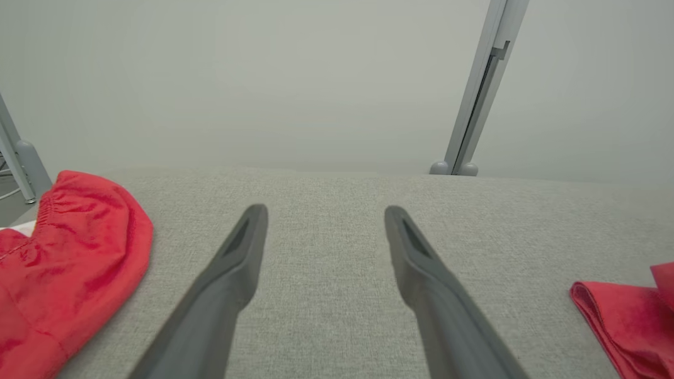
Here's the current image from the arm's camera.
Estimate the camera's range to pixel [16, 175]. Roughly 75.4 cm
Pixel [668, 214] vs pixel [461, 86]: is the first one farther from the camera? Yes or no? No
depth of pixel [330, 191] Roughly 35.3 cm
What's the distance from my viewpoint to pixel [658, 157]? Roughly 70.3 cm
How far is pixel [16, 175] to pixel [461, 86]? Roughly 110.1 cm
